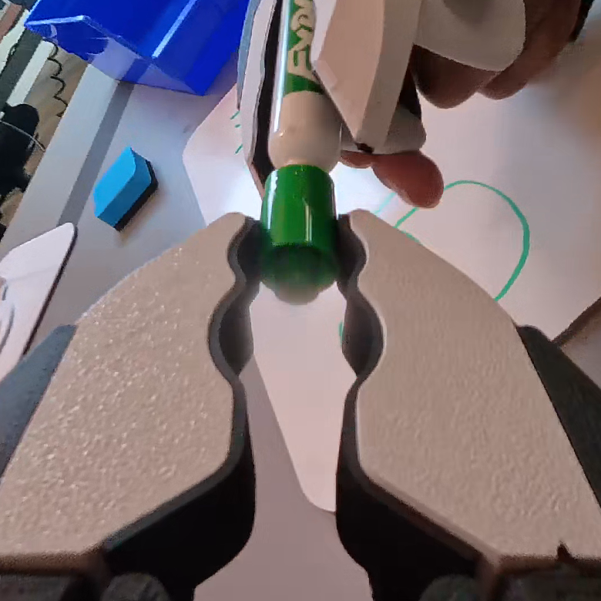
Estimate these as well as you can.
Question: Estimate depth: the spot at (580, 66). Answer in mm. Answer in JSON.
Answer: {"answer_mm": 230}

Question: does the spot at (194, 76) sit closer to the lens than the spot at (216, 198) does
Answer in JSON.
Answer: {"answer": false}

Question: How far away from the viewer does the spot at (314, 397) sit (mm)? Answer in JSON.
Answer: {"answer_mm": 248}

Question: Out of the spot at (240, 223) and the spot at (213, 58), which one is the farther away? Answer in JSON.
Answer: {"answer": "spot at (213, 58)"}

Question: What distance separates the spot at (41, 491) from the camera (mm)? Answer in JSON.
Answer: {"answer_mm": 71}

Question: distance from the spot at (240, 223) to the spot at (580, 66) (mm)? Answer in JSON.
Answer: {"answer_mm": 178}

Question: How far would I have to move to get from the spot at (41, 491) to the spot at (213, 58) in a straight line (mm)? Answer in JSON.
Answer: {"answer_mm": 448}

